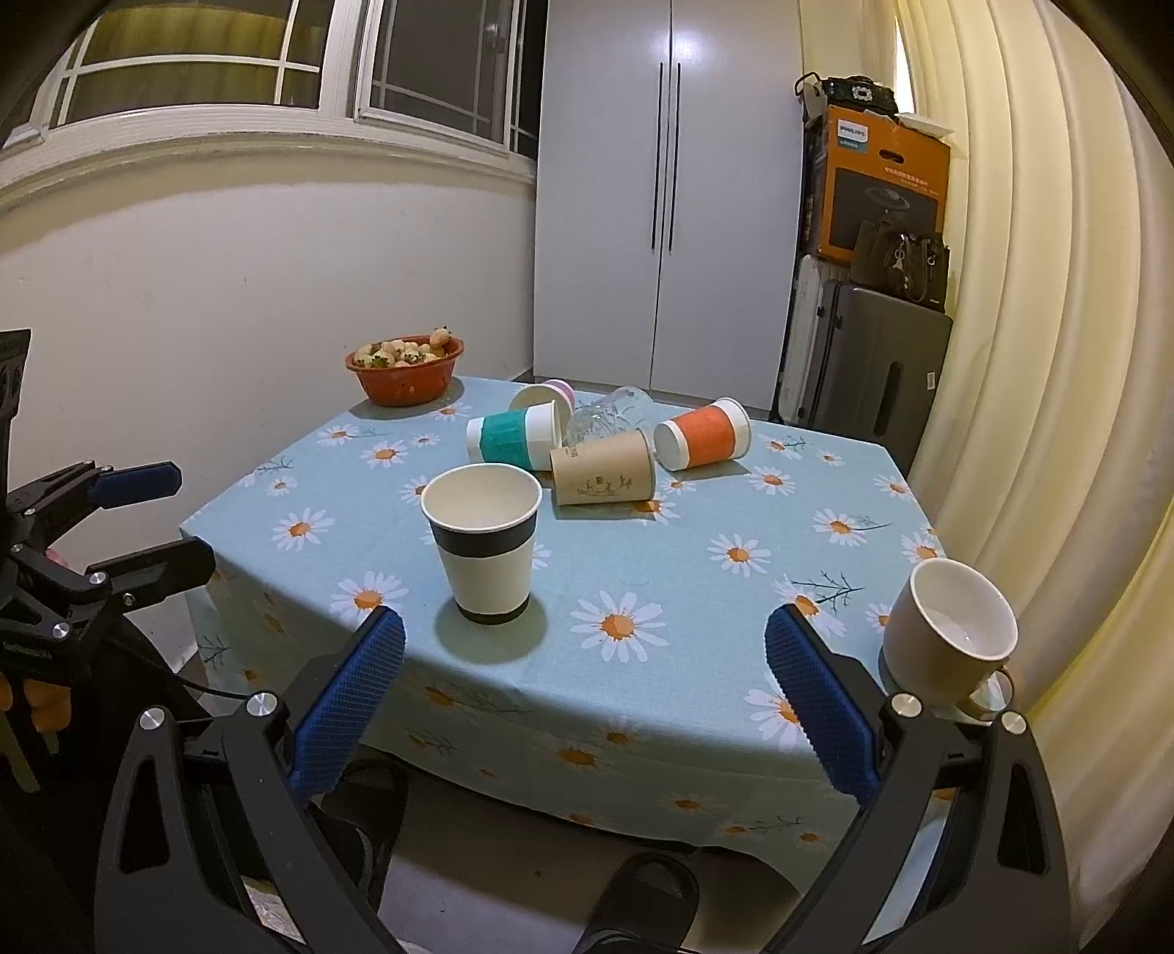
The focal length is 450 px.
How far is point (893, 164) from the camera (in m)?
0.838
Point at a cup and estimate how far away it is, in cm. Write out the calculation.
Location: (478, 508)
Endpoints: (469, 465), (522, 611)
Size in the image = √((522 - 469)² + (611 - 465)²) = 155 px
Real size ≈ 10.5 cm
Distance from the camera = focal length · real size / size in the image = 450 · 10.5 / 155 = 30.5 cm
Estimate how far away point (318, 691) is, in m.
0.071
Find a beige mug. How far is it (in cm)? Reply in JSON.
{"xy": [952, 597], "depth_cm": 24.7}
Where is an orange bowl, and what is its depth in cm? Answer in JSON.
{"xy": [422, 382], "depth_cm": 59.4}
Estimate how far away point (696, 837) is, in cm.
31.1
